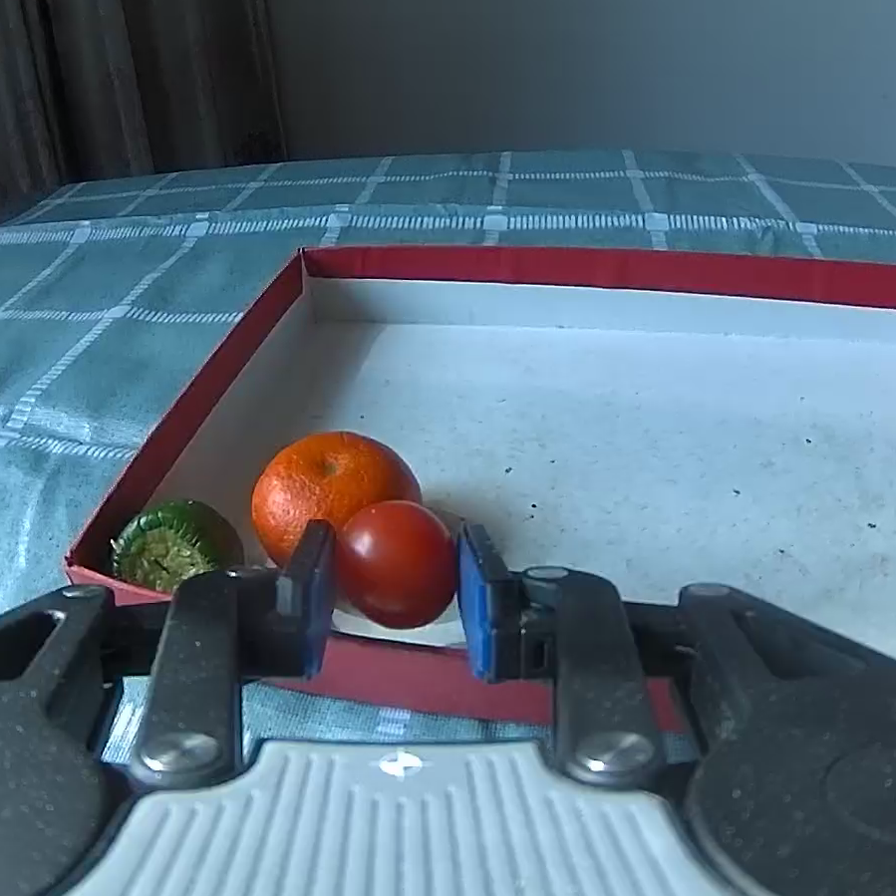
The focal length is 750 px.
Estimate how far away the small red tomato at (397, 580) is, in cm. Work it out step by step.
Real span: about 2.4 cm
Endpoints: (397, 500), (397, 628)
Span in pixels = 628 - 500 = 128 px
Depth = focal length * real span / span in pixels = 750 * 2.4 / 128 = 14.1 cm
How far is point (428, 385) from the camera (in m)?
0.273
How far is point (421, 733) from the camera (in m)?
0.156
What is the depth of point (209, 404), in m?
0.239
